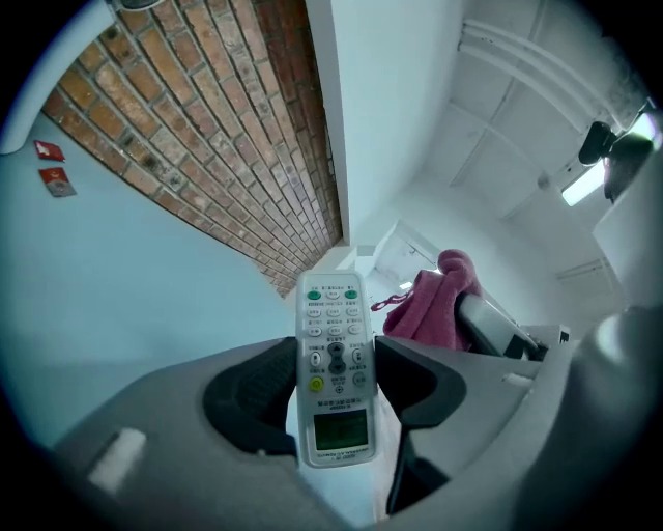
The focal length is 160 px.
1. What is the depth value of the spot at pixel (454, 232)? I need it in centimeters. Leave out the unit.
167.3
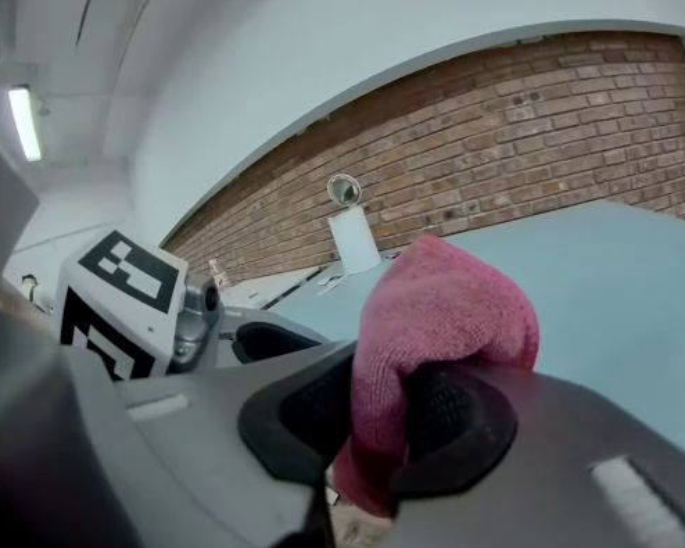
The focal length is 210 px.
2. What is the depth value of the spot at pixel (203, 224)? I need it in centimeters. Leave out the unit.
174.5
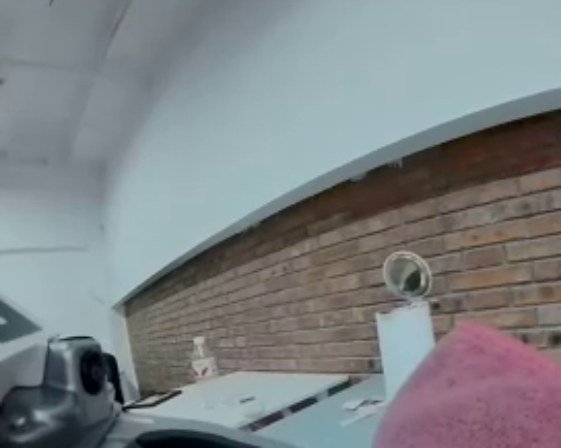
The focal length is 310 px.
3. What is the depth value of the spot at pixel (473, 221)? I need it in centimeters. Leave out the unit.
75.3
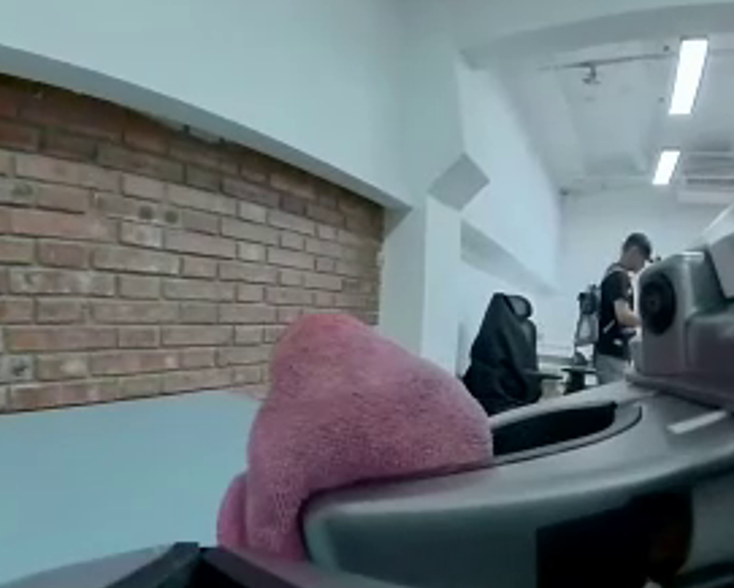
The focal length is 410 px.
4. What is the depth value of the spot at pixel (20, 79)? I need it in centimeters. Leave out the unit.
57.5
